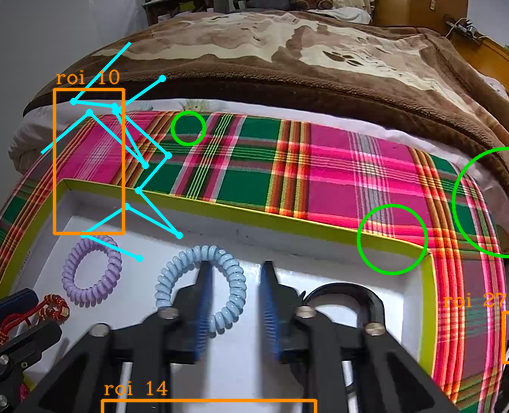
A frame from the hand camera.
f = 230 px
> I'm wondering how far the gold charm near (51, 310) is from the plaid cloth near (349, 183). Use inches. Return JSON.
{"value_in": 9.7}
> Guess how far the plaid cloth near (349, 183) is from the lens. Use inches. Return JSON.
{"value_in": 6.9}
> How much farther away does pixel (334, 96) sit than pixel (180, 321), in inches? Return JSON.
{"value_in": 9.1}
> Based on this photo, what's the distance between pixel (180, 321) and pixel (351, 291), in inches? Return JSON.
{"value_in": 3.5}
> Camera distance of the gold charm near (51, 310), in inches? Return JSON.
{"value_in": 4.0}
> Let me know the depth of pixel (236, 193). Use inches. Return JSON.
{"value_in": 6.8}
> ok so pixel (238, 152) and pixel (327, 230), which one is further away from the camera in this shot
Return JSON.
{"value": "pixel (238, 152)"}
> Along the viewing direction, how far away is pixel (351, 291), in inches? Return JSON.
{"value_in": 4.5}
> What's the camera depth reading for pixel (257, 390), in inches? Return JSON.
{"value_in": 3.7}
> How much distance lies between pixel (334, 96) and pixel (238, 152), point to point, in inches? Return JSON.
{"value_in": 8.1}
